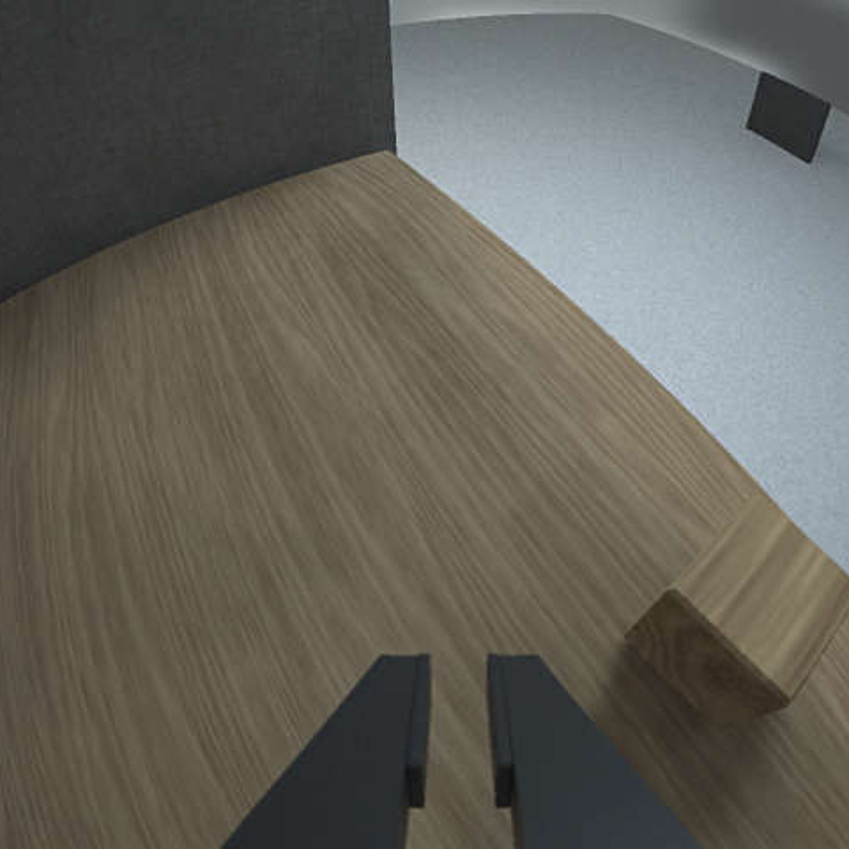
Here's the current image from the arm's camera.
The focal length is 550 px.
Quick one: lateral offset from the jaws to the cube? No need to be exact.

Right by 63 mm

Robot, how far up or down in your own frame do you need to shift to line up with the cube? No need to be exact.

Up by 1 mm

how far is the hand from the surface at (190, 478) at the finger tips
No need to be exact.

124 mm

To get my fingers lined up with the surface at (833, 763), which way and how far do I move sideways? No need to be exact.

Right by 108 mm

